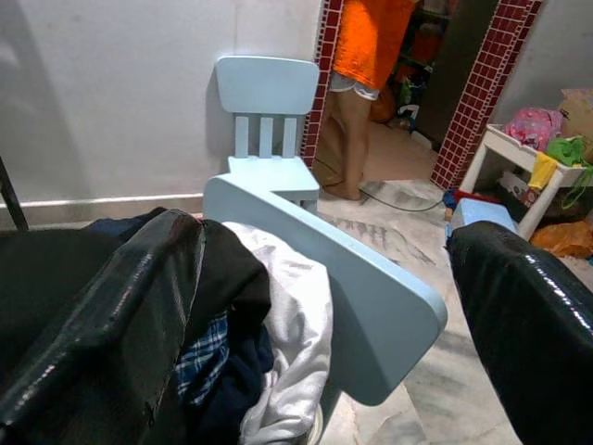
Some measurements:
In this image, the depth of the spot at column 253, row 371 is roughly 32.5 cm.
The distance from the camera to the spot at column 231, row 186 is 52.8 cm.
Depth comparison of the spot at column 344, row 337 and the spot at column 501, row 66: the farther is the spot at column 501, row 66.
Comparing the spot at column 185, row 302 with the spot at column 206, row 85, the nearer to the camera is the spot at column 185, row 302.
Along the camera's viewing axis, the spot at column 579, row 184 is 159.4 cm out.
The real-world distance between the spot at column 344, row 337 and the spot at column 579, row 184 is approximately 165.9 cm.
